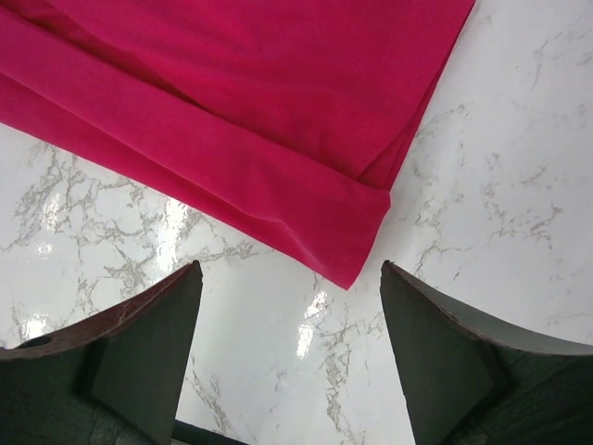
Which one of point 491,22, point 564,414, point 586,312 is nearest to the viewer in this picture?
point 564,414

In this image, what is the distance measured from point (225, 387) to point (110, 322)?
0.228 metres

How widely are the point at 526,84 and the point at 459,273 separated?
0.425ft

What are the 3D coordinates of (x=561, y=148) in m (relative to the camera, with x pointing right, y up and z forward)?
(0.172, 0.048, 0.231)

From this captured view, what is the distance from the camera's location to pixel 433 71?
227 mm

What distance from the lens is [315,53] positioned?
0.747 feet

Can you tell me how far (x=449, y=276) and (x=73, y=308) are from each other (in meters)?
0.292

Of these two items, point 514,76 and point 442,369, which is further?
point 514,76

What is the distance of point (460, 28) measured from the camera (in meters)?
0.220

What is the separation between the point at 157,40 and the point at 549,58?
0.805ft

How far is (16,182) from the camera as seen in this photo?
27.5 cm

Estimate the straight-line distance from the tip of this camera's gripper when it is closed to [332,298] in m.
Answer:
0.125

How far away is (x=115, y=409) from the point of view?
7.8 cm

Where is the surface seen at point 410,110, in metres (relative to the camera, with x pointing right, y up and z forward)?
(0.075, 0.073, 0.233)

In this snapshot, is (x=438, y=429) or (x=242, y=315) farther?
(x=242, y=315)

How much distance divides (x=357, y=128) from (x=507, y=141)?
0.098m

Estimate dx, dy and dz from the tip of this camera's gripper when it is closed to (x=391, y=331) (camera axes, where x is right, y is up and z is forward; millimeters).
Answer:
(38, -19, -15)

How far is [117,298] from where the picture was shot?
0.935ft

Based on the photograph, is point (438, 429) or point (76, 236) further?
point (76, 236)

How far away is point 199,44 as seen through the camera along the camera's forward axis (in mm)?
226

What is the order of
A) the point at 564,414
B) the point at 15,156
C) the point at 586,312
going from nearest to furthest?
the point at 564,414
the point at 586,312
the point at 15,156

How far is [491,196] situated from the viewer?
241 mm

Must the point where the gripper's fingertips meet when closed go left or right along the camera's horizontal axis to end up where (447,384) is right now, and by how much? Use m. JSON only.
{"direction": "right", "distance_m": 0.038}

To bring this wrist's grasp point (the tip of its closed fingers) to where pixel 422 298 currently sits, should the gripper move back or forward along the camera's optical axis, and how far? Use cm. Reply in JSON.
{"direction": "back", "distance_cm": 4.6}

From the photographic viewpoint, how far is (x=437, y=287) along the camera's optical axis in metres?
0.256

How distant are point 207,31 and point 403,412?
30.4cm

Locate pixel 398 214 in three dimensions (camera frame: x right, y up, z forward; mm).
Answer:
(72, 6, 249)
